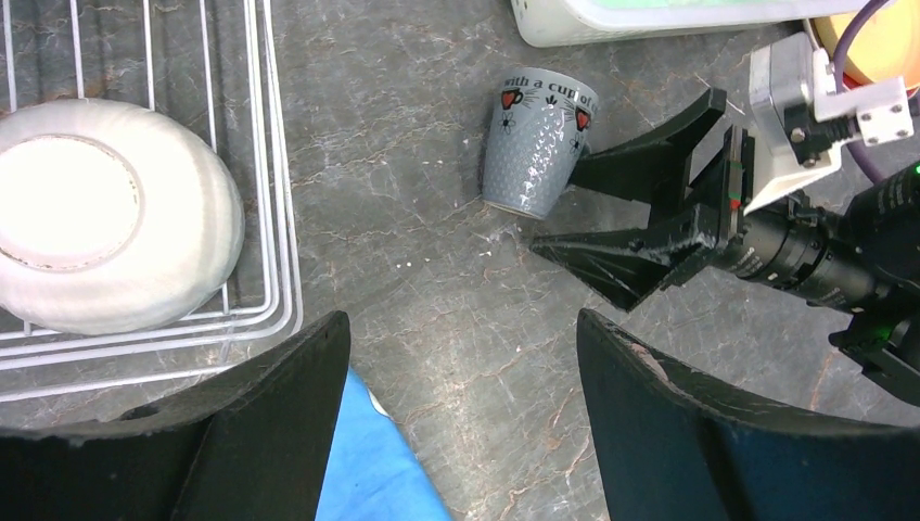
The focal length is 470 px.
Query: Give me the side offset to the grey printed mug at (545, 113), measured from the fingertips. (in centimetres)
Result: 5.2cm to the right or so.
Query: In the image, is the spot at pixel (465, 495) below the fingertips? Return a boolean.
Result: True.
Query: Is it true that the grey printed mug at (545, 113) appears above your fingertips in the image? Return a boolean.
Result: True.
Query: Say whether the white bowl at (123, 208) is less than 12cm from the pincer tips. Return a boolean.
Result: False
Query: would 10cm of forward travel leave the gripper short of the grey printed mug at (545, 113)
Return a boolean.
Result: True
